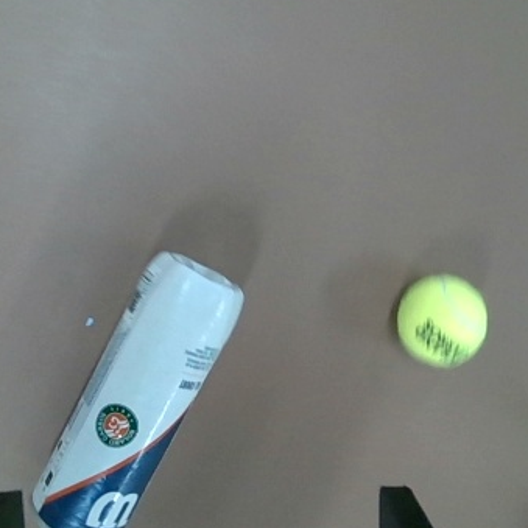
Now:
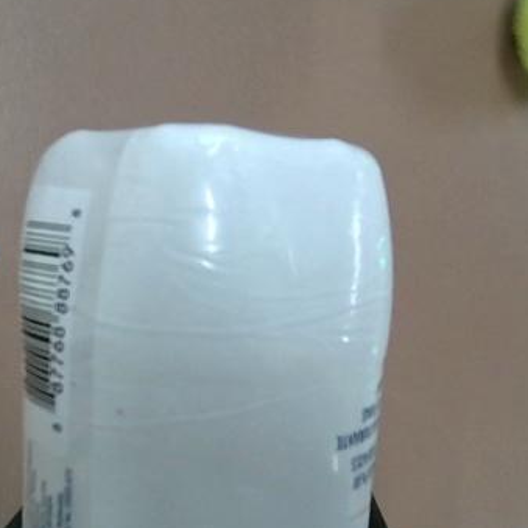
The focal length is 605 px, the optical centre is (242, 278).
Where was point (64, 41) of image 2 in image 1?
[161, 243]
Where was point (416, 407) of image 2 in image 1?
[271, 474]
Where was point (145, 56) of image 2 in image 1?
[196, 260]
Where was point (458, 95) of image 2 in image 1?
[357, 325]
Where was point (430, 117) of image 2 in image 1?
[336, 331]
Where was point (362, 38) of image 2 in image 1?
[311, 281]
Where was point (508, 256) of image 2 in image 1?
[356, 417]
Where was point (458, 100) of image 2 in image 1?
[356, 327]
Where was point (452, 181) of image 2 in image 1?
[336, 367]
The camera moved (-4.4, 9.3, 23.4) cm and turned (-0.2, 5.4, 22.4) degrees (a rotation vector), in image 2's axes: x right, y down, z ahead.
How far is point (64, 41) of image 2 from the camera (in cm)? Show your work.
In image 1: (161, 243)
Lens distortion: small
Corrected for the turn = (161, 243) rotated by (0.2, -5.4, -22.4) degrees = (96, 286)
Disparity in y = 286 - 41 = 245 px
Pixels from centre = 286 - 278 = 8 px
Depth = (focal length * move down - pixels from centre * move ahead) / disparity = (605 * 9.3 - 8 * 23.4) / 245 = (5626.5 - 187.2) / 245 = 5439.3 / 245 = 22.2 cm
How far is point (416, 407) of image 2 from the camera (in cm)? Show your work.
In image 1: (271, 474)
Lens distortion: small
Corrected for the turn = (271, 474) rotated by (0.2, -5.4, -22.4) degrees = (287, 456)
Disparity in x = 287 - 416 = -129 px
Pixels from centre = 287 - 242 = 45 px
Depth = (focal length * move right - pixels from centre * move ahead) / disparity = (605 * (-4.4) - 45 * 23.4) / (-129) = (-2662 - 1053) / (-129) = -3715 / (-129) = 28.8 cm
